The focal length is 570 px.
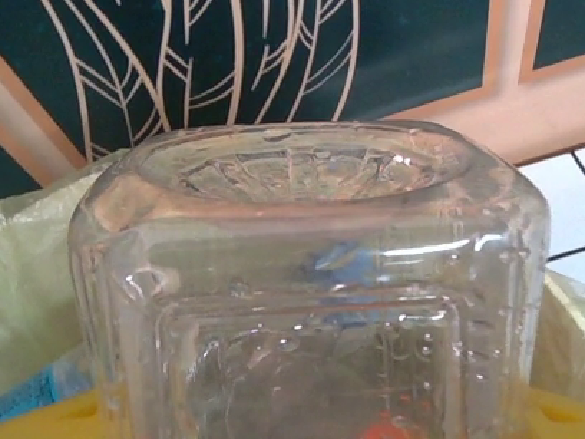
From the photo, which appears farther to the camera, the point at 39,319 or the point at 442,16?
the point at 442,16

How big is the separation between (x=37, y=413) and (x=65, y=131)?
345mm

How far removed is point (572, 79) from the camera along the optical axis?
0.465 meters

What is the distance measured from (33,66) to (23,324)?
17.5 centimetres

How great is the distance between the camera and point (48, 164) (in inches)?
16.30

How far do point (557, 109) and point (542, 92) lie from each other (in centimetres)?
3.4

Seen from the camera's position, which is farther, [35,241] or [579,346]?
[35,241]

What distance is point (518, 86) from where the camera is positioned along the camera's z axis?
17.99 inches

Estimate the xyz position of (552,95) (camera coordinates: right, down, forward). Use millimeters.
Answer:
(223, -106, 474)

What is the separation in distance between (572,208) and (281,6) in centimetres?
32.1

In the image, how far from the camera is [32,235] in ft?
0.756

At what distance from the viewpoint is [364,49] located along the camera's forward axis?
1.286ft

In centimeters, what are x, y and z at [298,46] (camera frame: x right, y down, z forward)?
(0.5, -11.6, 37.7)

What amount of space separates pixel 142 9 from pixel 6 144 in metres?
0.142

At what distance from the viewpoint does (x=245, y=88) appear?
39.7 centimetres

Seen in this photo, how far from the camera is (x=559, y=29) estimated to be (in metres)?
0.416

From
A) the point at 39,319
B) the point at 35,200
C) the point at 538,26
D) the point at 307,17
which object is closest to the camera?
the point at 35,200

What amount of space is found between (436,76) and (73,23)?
25.7cm

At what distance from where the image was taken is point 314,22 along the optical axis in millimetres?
364

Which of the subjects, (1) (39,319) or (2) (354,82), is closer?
(1) (39,319)

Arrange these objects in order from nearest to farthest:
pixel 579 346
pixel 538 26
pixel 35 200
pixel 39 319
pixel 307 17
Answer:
pixel 579 346, pixel 35 200, pixel 39 319, pixel 307 17, pixel 538 26

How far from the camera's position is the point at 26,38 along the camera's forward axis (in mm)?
330

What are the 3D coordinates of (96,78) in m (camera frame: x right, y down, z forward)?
(-0.125, -0.090, 0.363)
